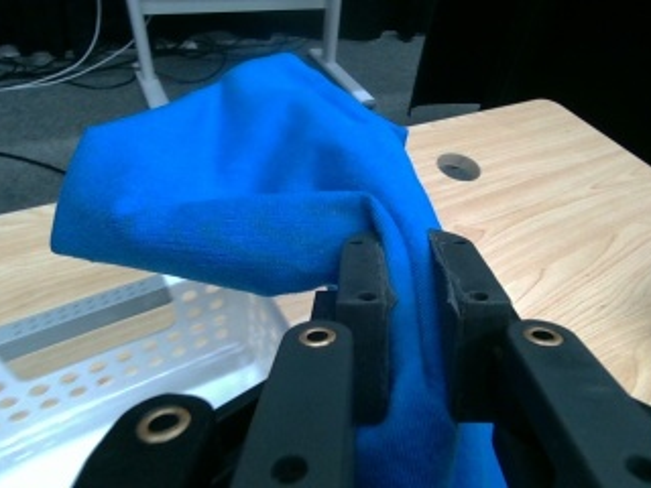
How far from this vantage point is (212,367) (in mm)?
296

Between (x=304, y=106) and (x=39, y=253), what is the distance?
0.30m

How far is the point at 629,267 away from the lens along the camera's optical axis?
0.40 meters

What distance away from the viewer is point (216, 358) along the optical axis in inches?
11.77

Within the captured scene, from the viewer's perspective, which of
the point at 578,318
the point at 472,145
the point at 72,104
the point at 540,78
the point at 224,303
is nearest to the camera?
the point at 224,303

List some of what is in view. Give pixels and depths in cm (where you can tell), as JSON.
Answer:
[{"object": "blue cloth", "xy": [265, 192]}, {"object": "basket", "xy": [51, 375], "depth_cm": 24.4}]

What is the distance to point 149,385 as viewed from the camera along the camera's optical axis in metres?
0.28

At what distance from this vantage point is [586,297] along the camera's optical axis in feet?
1.20

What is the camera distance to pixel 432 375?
81 mm

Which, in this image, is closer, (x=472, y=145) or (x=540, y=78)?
(x=472, y=145)

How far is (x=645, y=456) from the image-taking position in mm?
44

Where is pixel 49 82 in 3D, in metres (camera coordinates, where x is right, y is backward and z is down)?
(-0.958, -1.614, -0.565)

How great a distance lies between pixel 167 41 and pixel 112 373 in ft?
6.29

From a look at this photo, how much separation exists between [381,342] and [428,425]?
1.7 centimetres

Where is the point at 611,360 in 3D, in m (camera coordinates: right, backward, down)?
(0.222, -0.324, 0.091)

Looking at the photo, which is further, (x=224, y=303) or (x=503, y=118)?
(x=503, y=118)

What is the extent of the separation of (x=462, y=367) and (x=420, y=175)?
40.4cm

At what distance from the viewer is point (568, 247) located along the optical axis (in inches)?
16.04
